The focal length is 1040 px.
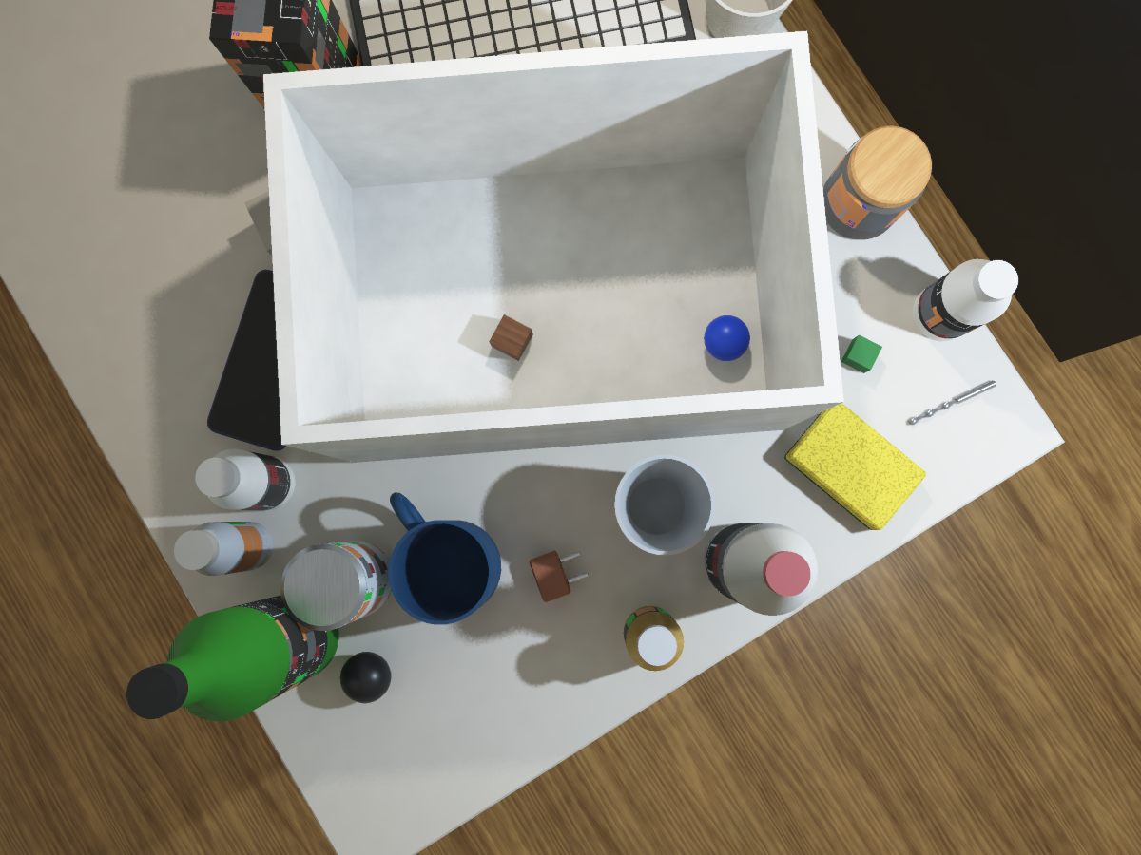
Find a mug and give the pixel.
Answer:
[441,566]

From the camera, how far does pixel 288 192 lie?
2.378 ft

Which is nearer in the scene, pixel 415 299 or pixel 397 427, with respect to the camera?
pixel 397 427

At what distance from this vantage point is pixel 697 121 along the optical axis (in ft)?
2.762

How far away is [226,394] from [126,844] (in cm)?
93.5

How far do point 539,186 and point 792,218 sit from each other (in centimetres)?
26.8

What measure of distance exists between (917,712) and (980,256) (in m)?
0.686

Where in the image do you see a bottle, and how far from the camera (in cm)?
(762,566), 72.4 cm

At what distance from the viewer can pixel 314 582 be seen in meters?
0.792

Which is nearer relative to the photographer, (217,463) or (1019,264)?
(217,463)

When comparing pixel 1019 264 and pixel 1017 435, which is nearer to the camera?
pixel 1017 435

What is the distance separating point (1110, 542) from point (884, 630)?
14.03 inches

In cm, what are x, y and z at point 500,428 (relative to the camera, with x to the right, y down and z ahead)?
(-4.8, 0.1, 70.9)

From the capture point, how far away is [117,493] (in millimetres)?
1561

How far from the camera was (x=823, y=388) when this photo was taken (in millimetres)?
700

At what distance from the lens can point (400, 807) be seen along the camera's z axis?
895 millimetres

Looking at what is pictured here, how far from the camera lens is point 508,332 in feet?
2.951

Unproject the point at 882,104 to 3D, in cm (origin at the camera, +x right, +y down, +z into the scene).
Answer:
(47.8, -49.6, 159.4)

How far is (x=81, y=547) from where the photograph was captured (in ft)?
5.099
